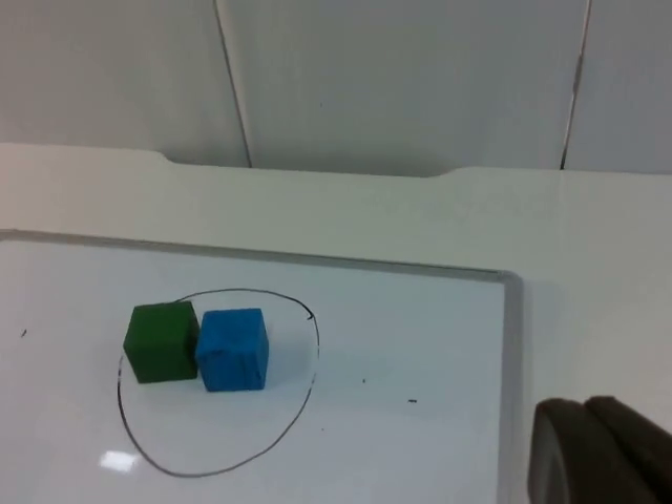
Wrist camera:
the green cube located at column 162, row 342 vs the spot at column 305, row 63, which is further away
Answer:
The spot at column 305, row 63.
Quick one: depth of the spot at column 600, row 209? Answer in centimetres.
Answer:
Roughly 69.5 centimetres.
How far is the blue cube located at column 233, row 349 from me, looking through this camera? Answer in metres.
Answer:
Roughly 0.502 metres.
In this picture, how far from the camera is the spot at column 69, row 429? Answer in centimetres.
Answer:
Roughly 52.0 centimetres.
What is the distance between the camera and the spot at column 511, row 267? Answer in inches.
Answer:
Roughly 25.0 inches.
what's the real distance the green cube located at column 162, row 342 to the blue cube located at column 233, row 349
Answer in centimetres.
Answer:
Roughly 6.1 centimetres.
